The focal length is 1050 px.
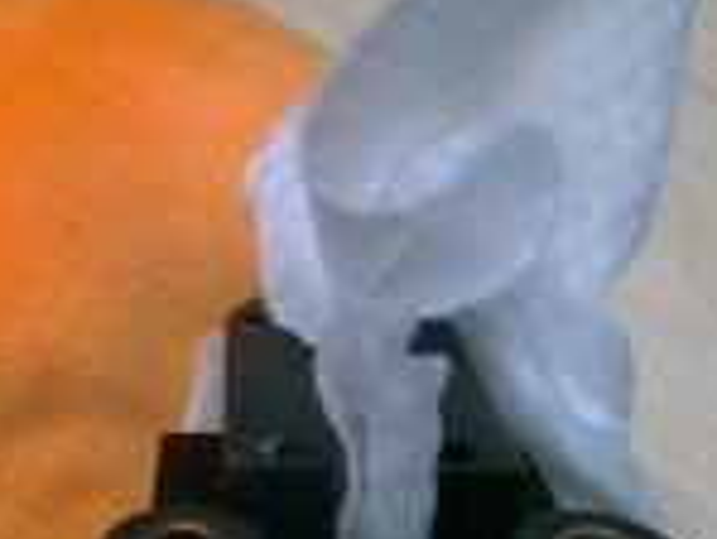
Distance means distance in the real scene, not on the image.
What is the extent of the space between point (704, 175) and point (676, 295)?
0.04m

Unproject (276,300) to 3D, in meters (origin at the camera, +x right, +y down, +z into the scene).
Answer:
(-0.008, 0.003, 0.098)

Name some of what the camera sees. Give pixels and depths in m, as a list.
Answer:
- wipe [531,84]: 0.098 m

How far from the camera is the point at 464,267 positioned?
98 millimetres

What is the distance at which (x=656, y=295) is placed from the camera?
22.2 centimetres

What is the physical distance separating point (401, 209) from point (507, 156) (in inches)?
0.45

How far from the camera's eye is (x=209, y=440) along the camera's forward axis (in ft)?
0.29

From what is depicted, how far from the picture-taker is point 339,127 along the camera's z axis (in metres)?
0.09

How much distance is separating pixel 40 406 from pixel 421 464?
0.04 meters

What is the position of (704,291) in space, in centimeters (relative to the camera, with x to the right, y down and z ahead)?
(7.0, 0.5, 22.4)

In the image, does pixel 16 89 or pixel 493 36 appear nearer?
pixel 493 36

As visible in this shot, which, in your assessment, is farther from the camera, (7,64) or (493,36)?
(7,64)

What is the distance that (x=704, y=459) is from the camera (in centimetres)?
20.0

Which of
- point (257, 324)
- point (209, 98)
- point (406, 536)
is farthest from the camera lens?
point (209, 98)

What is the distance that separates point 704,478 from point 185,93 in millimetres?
128

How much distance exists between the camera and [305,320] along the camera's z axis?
0.313 feet

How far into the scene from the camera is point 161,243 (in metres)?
0.11

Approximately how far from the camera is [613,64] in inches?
3.88
